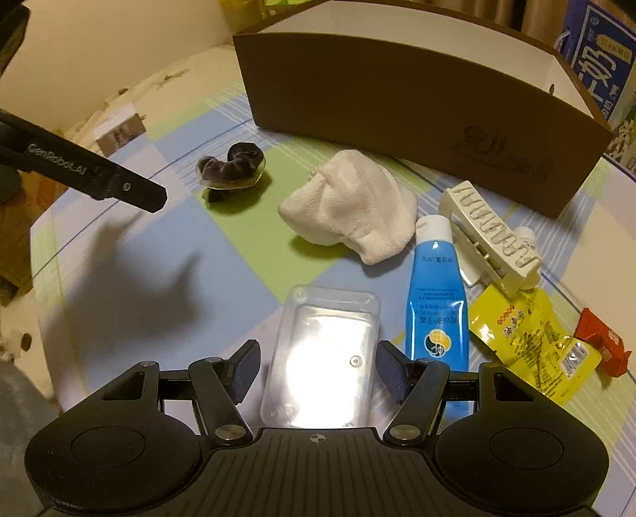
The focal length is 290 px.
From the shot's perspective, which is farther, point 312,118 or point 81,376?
point 312,118

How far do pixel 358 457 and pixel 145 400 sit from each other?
2.12 inches

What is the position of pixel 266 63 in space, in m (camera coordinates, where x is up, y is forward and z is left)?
(0.195, 0.221, 0.047)

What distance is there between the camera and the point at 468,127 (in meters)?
0.197

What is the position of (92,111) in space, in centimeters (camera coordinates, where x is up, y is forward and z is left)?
(86.1, 104.7, 118.9)

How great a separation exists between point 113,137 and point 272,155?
1.968ft

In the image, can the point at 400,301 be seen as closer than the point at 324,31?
Yes

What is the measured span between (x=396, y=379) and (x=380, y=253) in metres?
0.107

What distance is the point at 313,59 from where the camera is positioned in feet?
0.661

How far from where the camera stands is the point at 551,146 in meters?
0.165

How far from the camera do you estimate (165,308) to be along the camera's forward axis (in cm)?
20.2

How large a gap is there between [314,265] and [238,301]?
6.0cm

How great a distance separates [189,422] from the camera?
0.147m

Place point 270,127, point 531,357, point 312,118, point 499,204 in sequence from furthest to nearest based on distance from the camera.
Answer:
point 270,127 → point 312,118 → point 499,204 → point 531,357

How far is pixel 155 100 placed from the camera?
0.961m

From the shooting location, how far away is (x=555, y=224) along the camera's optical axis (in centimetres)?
22.0

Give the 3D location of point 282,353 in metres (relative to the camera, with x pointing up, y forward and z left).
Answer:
(-0.036, 0.135, 0.016)

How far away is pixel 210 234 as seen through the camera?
9.21 inches

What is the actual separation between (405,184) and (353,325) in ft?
0.550

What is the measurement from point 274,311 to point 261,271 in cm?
3.3

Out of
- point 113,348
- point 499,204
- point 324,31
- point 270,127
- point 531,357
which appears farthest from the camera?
point 324,31

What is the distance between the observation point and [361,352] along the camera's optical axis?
13.2 centimetres

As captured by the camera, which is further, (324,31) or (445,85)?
(324,31)
